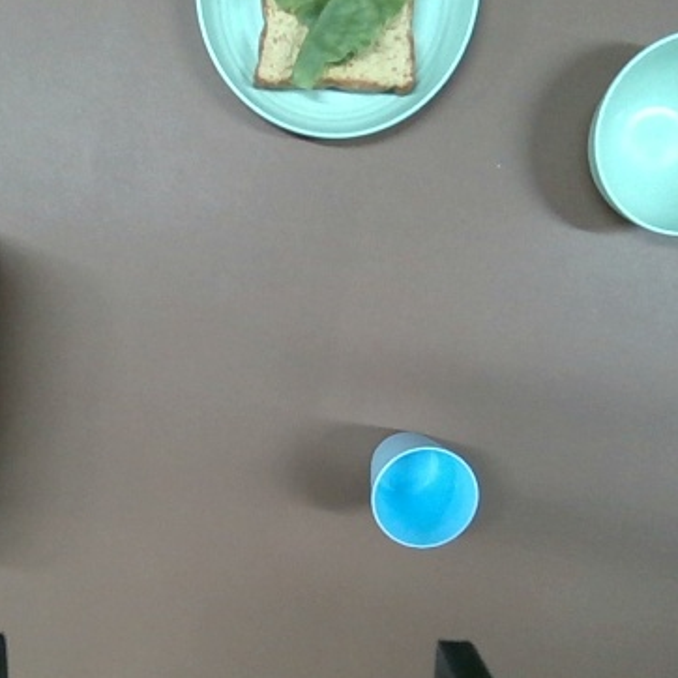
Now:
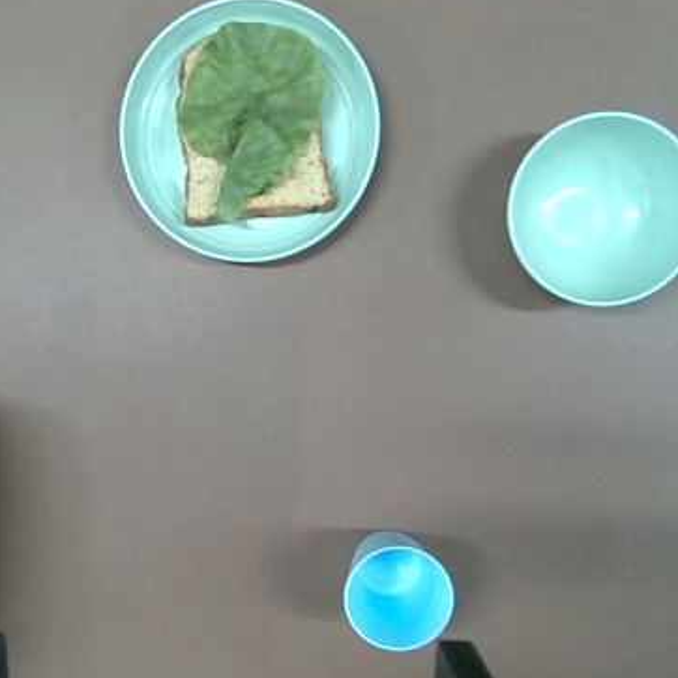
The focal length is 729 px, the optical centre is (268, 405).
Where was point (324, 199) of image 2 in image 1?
[405, 80]
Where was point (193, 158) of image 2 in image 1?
[273, 12]
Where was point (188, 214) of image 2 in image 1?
[258, 74]
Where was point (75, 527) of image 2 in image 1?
[94, 393]
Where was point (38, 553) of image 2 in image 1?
[51, 415]
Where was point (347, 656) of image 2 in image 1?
[351, 549]
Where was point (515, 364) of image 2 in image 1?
[564, 283]
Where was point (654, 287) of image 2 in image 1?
out of view
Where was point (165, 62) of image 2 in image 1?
out of view
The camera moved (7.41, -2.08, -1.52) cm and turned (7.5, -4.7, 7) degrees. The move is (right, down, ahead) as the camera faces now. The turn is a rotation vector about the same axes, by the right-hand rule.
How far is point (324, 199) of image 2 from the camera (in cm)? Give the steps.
Match in image 1: (405, 80)
Lens distortion: small
Without the rotation = (405, 80) rotated by (-7.5, 4.7, -7) degrees = (426, 167)
Shift in x = 426 - 324 = 102 px
Pixels from centre = 426 - 268 = 158 px
Depth = (focal length · move right - pixels from centre · move ahead) / shift = (729 · 7.41 - 158 · (-1.52)) / 102 = (5401.89 - (-240.16)) / 102 = 5642.05 / 102 = 55.3 cm
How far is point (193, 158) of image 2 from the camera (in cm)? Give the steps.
Match in image 1: (273, 12)
Lens distortion: small
Without the rotation = (273, 12) rotated by (-7.5, 4.7, -7) degrees = (291, 126)
Shift in x = 291 - 193 = 98 px
Pixels from centre = 291 - 268 = 23 px
Depth = (focal length · move right - pixels from centre · move ahead) / shift = (729 · 7.41 - 23 · (-1.52)) / 98 = (5401.89 - (-34.96)) / 98 = 5436.85 / 98 = 55.5 cm
